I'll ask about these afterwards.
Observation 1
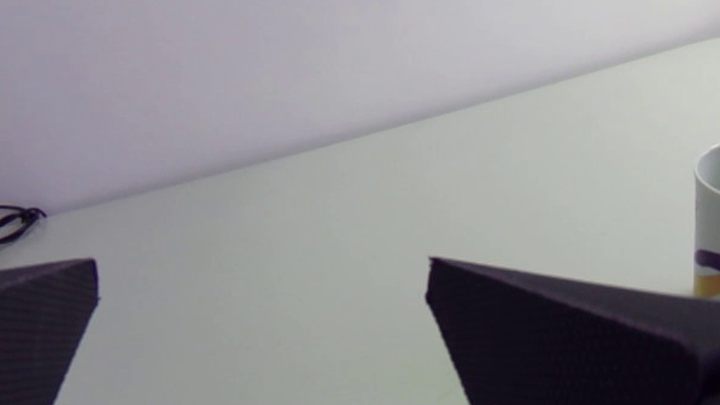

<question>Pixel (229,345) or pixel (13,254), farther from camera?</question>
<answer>pixel (13,254)</answer>
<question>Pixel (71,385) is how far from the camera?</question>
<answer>38.3 centimeters</answer>
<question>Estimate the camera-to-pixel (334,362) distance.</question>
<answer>37.0 centimeters</answer>
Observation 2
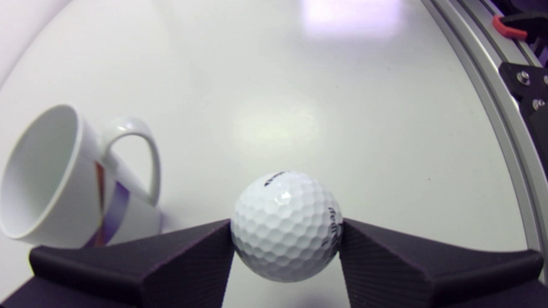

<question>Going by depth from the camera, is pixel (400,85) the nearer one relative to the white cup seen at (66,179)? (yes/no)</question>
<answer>no</answer>
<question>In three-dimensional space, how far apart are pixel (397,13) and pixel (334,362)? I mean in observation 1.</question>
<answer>54.3 centimeters</answer>
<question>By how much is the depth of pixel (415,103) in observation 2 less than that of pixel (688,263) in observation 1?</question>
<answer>15.2 centimeters</answer>
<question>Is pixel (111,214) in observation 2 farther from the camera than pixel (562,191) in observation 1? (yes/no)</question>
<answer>no</answer>
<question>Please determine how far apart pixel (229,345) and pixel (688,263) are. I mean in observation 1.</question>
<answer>35.5 centimeters</answer>
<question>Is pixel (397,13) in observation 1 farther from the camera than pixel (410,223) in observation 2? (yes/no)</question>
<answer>yes</answer>
